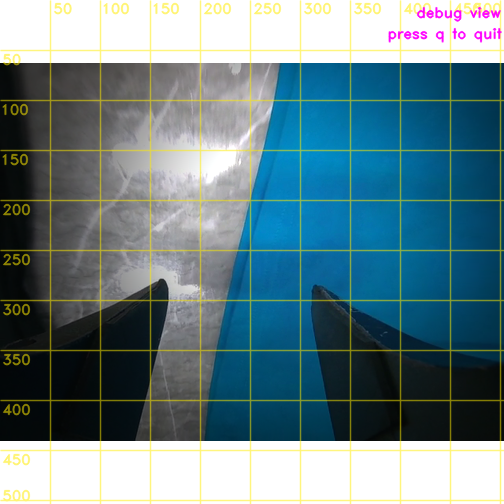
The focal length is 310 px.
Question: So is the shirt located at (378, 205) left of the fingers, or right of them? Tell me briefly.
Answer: Right!

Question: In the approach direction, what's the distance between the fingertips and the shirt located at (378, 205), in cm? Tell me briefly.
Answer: 6.5 cm.

